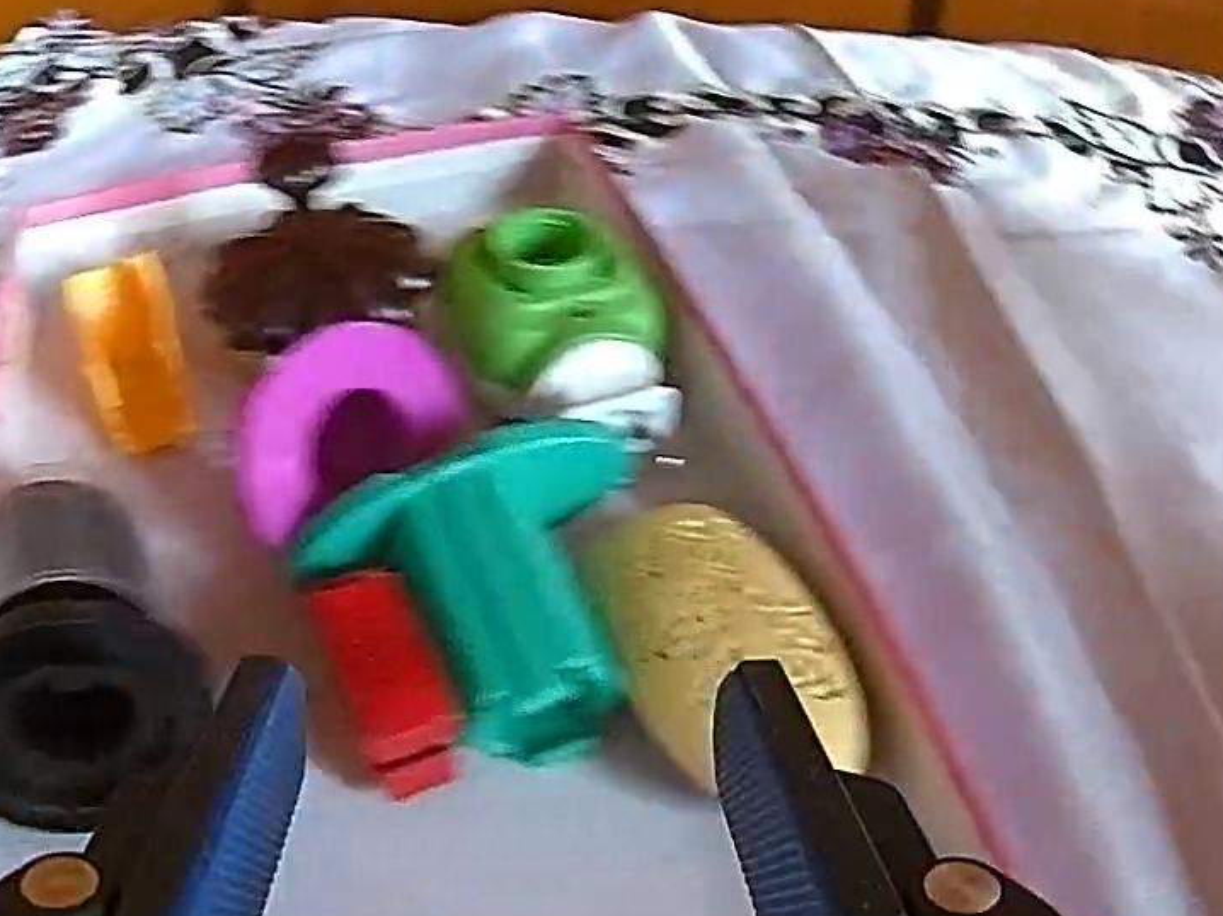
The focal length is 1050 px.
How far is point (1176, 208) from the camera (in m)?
0.38
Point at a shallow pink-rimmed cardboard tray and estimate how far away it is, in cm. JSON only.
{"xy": [842, 584], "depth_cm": 20.6}
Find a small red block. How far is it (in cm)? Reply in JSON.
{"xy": [385, 681], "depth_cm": 18.3}
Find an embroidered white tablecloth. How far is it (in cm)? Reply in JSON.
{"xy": [1109, 443], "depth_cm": 27.7}
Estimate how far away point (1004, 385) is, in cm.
29.3
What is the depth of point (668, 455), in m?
0.26
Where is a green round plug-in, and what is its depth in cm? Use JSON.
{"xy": [549, 290], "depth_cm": 25.8}
